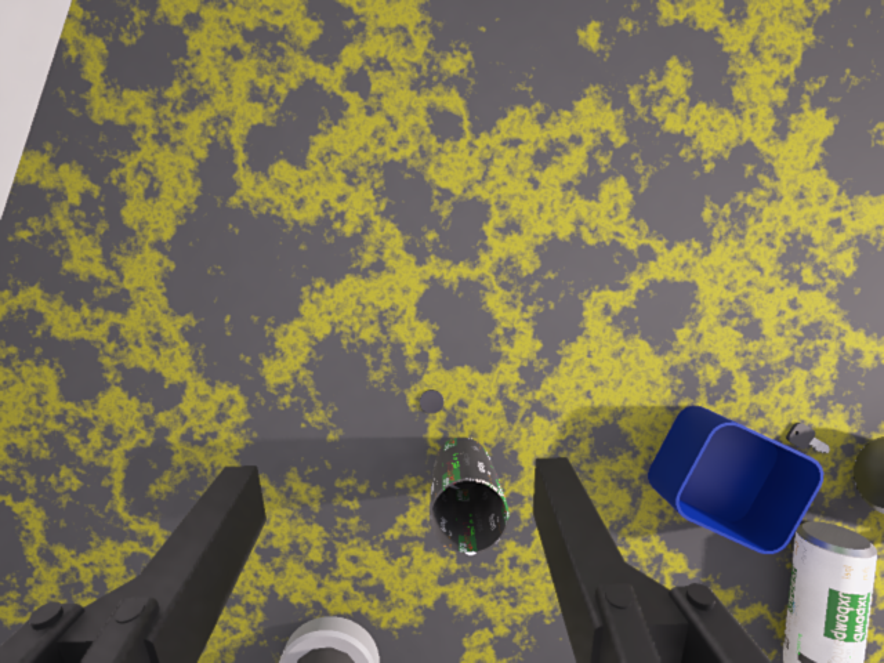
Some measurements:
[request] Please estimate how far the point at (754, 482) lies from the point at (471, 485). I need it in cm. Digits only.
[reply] 26
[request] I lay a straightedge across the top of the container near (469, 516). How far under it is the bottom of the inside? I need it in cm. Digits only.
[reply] 9
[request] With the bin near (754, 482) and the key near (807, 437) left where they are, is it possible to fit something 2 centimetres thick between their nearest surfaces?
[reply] nope
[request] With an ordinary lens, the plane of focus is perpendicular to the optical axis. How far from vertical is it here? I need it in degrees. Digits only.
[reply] 84
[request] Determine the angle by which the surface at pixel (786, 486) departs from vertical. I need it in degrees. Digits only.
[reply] 0
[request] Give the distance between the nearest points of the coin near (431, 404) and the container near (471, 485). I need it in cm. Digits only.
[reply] 3
